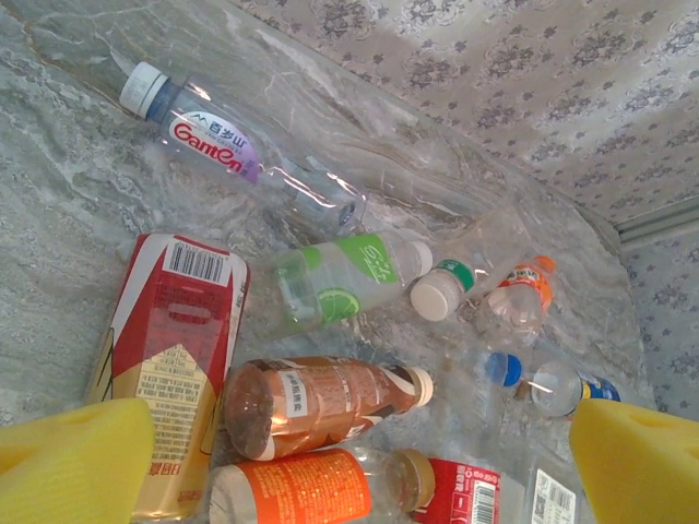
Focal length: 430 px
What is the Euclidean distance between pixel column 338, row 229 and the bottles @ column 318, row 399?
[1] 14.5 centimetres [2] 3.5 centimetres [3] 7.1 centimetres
1
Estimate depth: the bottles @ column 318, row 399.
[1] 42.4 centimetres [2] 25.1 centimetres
2
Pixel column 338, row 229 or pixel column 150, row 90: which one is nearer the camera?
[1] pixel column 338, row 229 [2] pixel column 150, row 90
2
